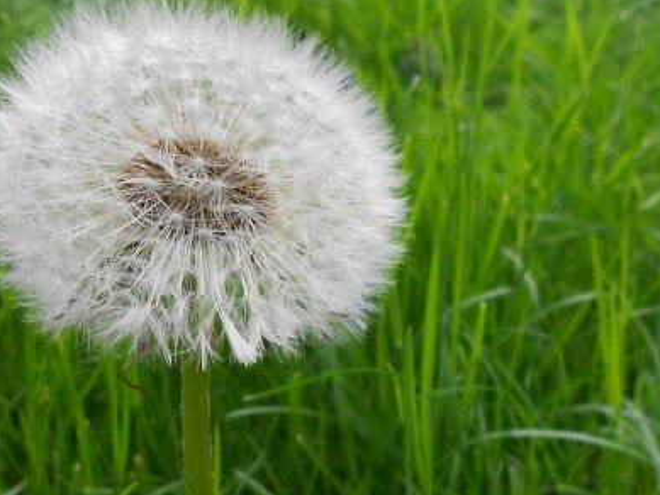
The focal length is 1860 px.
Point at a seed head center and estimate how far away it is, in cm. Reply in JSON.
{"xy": [194, 189], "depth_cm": 18.6}
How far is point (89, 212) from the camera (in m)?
0.187
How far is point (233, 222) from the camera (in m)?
0.187
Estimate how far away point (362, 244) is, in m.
0.197
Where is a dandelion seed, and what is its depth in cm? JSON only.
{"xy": [185, 185], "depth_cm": 18.7}
